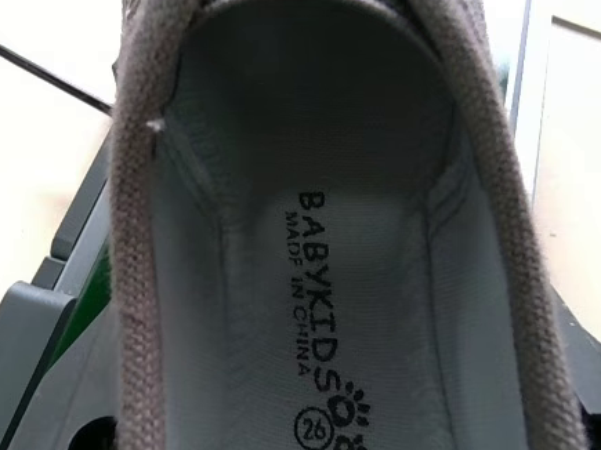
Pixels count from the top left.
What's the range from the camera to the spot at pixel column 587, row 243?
Estimated at 20.0 centimeters.
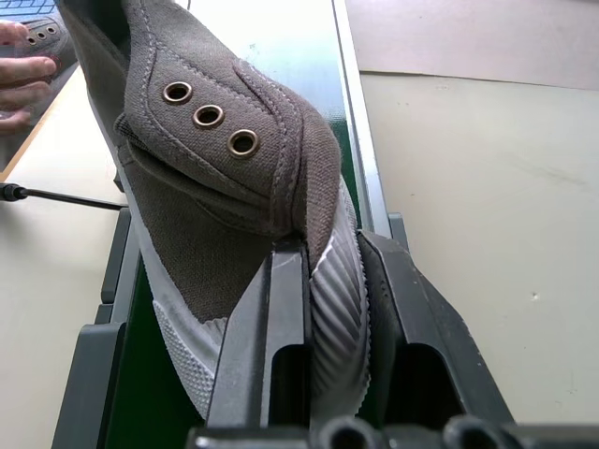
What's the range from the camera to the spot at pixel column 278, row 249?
Estimated at 7.9 centimeters.
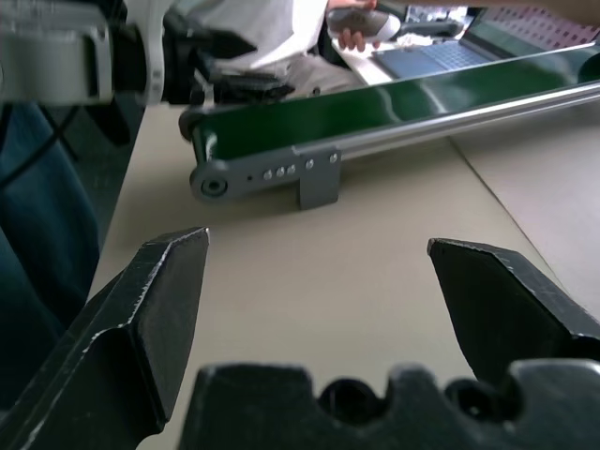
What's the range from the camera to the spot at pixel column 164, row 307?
Estimated at 6.8 centimeters.
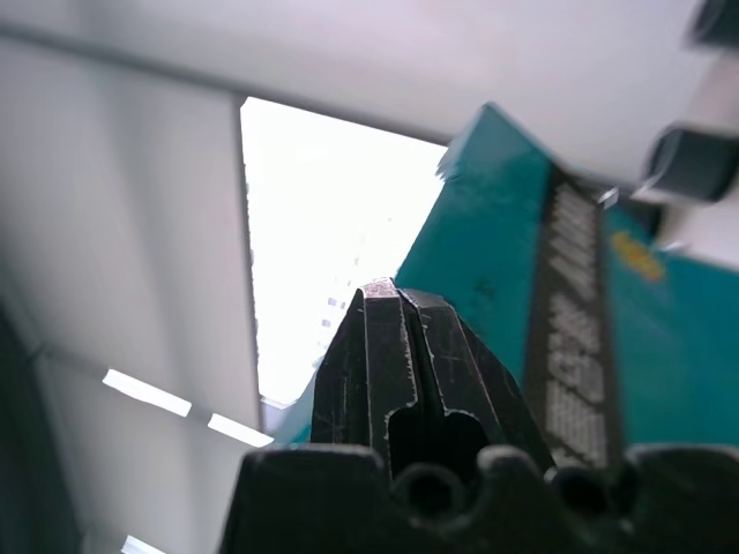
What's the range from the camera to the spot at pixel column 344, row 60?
Estimated at 94.8 centimeters.
